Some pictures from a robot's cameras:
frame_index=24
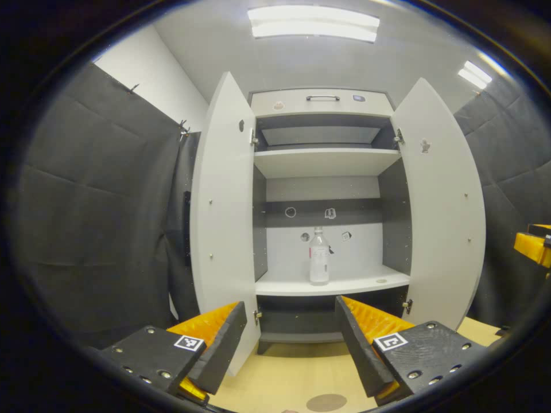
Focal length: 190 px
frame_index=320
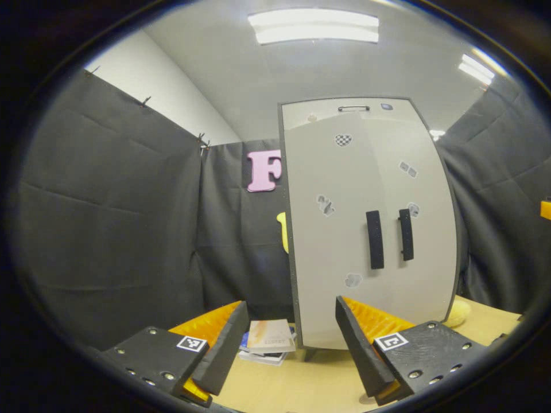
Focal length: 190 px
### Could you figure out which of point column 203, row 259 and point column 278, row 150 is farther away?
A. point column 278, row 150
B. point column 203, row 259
A.

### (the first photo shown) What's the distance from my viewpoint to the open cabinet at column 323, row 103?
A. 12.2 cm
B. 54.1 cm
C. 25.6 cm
B.

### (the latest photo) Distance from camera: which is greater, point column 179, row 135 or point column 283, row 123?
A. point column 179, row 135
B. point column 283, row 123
A.

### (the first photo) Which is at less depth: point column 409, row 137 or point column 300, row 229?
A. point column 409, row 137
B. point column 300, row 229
A.

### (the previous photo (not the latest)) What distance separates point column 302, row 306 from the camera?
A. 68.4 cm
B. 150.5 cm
A.

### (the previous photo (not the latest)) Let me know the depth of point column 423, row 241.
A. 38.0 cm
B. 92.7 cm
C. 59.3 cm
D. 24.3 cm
A.

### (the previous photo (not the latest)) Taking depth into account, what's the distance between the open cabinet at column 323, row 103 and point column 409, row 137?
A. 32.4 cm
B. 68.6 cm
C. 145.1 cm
A.

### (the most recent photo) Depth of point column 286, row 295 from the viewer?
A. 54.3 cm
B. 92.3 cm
B.

